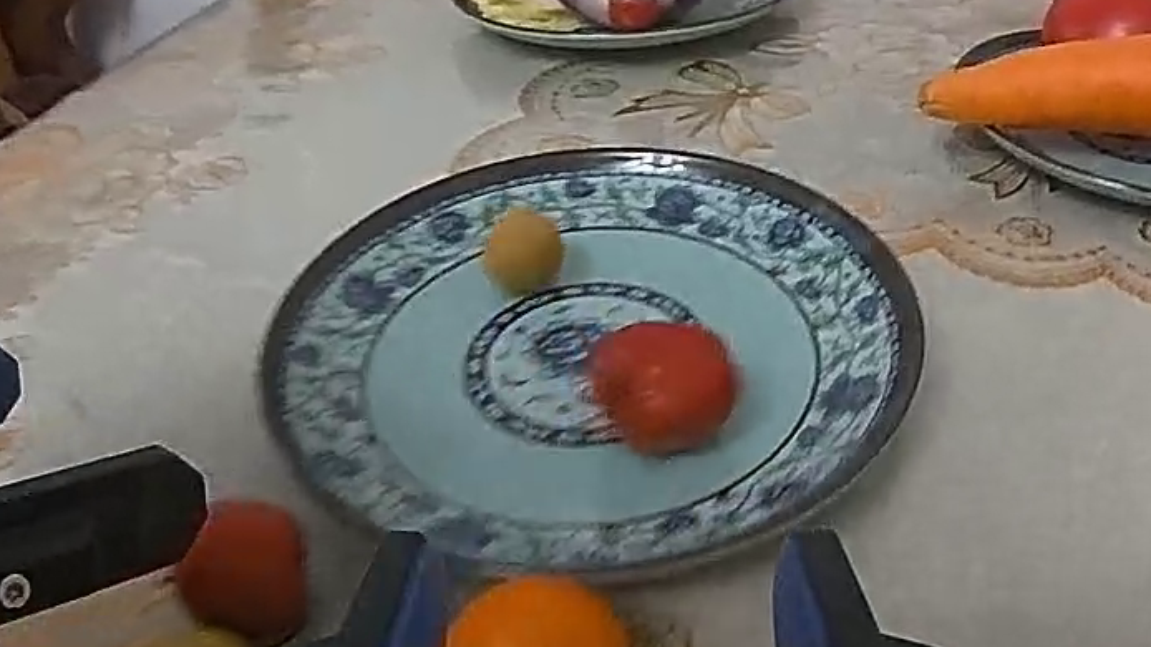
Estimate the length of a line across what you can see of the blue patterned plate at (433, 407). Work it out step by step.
Real size: about 17.2 cm
Edges: (261, 363), (921, 363)
Apparent size = 921 - 261 = 660 px
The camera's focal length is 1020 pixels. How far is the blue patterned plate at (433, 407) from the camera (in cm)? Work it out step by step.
Depth = focal length * real size / apparent size = 1020 * 17.2 / 660 = 26.6 cm
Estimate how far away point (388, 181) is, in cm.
37.5
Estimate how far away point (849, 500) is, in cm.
23.7
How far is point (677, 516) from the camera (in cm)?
22.5
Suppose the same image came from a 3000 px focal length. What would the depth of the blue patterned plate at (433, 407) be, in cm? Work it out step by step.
Depth = focal length * real size / apparent size = 3000 * 17.2 / 660 = 78.2 cm
